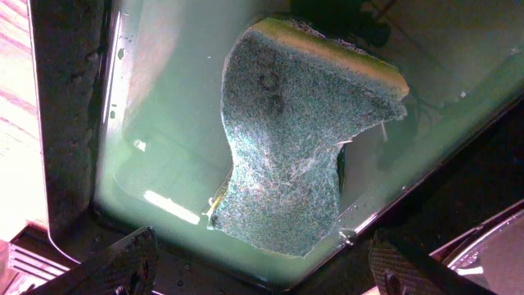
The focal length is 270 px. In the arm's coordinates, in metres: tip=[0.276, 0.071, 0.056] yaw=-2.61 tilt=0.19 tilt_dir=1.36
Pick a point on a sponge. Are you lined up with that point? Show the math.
Sponge: pixel (291, 156)
Where the gripper would land: (270, 185)
Error right in the image ≈ 0.008 m
Error up in the image ≈ 0.018 m
Image right, in the arm's axes = (cos(yaw), sin(yaw)) = (cos(-2.61), sin(-2.61)) = (-0.862, -0.507)
Image up, in the arm's axes = (-sin(yaw), cos(yaw)) = (0.507, -0.862)
Move = error right × image right + error up × image up = 0.008 × (-0.862, -0.507) + 0.018 × (0.507, -0.862) = (0.002, -0.020) m
Goal = tip + move = (0.276, 0.071) + (0.002, -0.020) = (0.278, 0.051) m
Length of the move = √(0.002² + (-0.020)²) = 0.02010 m
Lined up (within 0.02 m)? 0.02010 ≥ 0.02, so no
